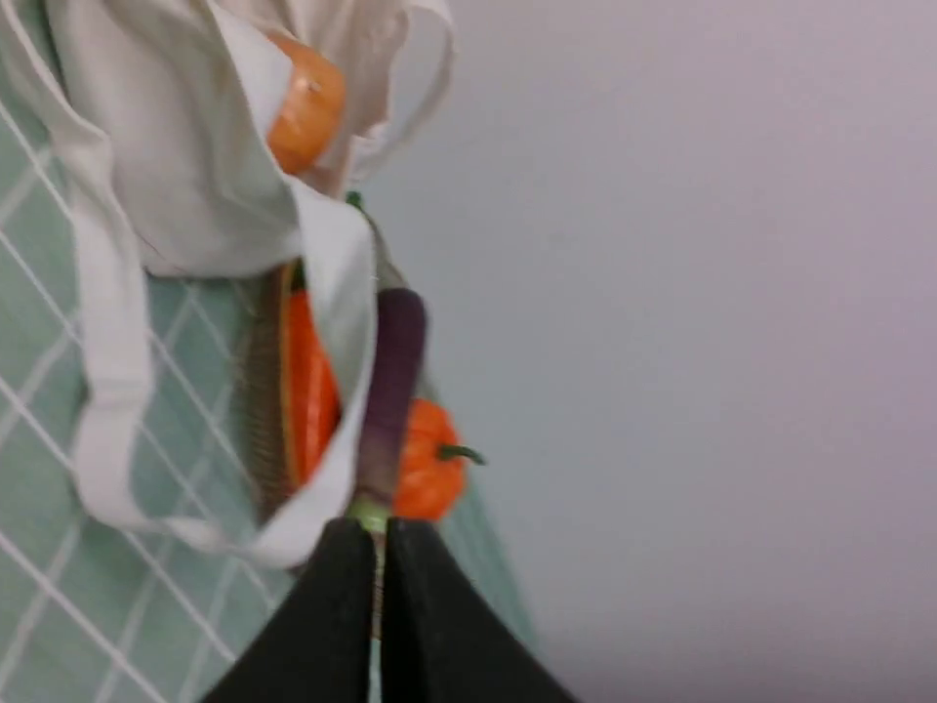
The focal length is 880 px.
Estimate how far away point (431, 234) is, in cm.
64.5
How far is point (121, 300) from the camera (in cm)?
32.2
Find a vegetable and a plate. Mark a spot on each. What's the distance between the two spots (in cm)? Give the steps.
Vegetable: pixel (307, 103), depth ≈ 35.1 cm
Plate: pixel (264, 391), depth ≈ 42.8 cm
Difference across the image ≈ 12.0 cm
Depth difference = 42.8 - 35.1 = 7.7 cm
Total distance = √(difference across the image² + depth difference²) = √(12.0² + 7.7²) = 14.3 cm
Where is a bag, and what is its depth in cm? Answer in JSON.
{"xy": [176, 165], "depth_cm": 31.9}
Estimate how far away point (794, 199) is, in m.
0.576
